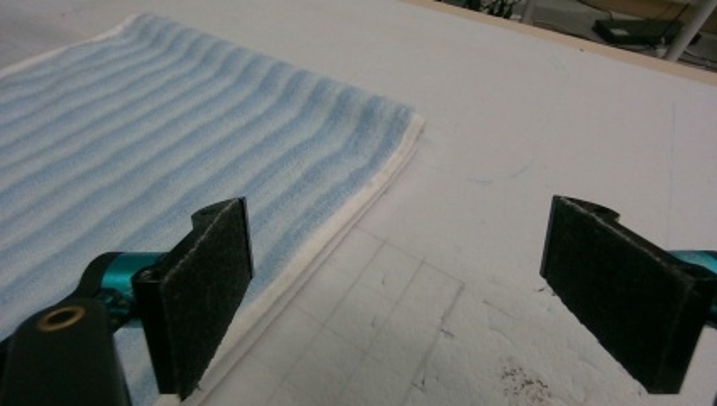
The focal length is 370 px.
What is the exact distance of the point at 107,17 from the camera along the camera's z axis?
0.322 meters

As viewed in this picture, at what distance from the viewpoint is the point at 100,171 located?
196mm

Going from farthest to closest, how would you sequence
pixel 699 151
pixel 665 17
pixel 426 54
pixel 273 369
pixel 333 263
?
pixel 665 17, pixel 426 54, pixel 699 151, pixel 333 263, pixel 273 369

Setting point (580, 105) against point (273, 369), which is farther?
point (580, 105)

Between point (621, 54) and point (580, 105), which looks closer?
point (580, 105)

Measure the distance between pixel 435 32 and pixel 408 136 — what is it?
151 mm

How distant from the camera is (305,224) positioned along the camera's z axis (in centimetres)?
17.7

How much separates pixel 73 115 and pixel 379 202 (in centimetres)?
19.7

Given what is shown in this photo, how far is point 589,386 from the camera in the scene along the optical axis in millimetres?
131

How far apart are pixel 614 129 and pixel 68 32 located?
16.49 inches

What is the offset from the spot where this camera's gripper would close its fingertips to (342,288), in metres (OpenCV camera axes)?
(-0.015, 0.030, 0.043)

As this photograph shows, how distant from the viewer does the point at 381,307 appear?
0.491 ft

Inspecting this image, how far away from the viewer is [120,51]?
283 mm

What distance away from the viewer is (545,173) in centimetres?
20.4

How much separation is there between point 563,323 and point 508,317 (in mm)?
22

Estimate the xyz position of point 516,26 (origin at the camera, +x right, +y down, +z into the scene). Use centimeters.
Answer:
(14.5, -16.1, 33.4)

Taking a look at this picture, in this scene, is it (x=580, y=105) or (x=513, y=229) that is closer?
(x=513, y=229)

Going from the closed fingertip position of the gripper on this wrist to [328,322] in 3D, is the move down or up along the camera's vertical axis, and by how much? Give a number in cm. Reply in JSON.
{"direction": "down", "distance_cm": 4.1}

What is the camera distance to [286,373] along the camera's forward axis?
0.132 meters

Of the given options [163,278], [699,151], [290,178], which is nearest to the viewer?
[163,278]

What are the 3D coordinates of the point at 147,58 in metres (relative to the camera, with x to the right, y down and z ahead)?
(-0.159, -0.109, 0.277)

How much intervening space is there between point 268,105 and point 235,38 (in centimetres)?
10.4

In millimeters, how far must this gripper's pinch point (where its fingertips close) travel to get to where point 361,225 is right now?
65

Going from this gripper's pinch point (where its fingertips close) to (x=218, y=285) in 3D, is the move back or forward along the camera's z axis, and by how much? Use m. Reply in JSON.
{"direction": "back", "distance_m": 0.030}

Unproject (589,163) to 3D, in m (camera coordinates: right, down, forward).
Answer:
(0.133, -0.023, 0.211)

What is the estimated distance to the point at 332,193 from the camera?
0.190 m

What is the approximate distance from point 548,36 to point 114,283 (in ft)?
1.214
